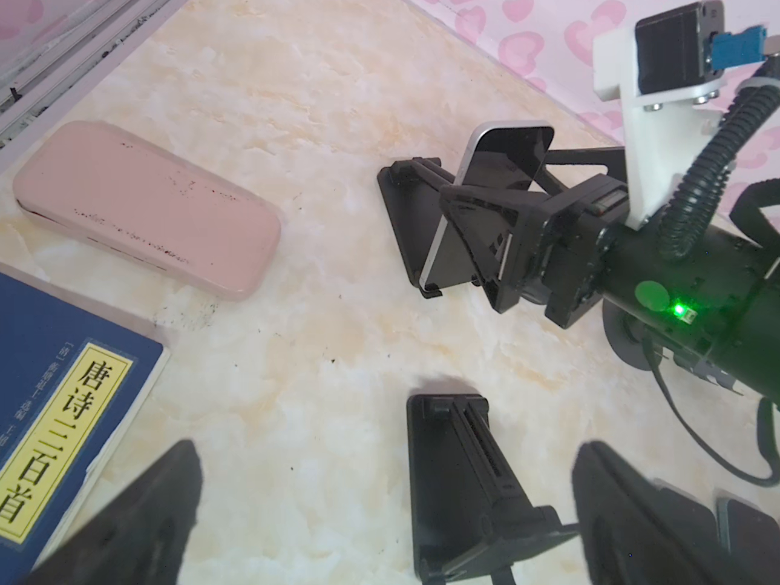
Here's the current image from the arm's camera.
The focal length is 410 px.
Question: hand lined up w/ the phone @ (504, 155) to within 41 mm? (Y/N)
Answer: N

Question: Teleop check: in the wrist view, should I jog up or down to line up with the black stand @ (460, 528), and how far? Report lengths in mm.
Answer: 223 mm down

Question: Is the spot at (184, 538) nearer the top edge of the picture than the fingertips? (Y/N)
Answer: N

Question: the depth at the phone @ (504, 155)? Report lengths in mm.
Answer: 278 mm

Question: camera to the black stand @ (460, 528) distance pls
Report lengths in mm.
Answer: 294 mm

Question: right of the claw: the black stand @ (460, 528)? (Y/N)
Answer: Y

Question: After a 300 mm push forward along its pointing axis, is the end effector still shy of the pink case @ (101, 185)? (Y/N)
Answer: N

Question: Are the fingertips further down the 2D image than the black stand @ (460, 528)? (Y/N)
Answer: N

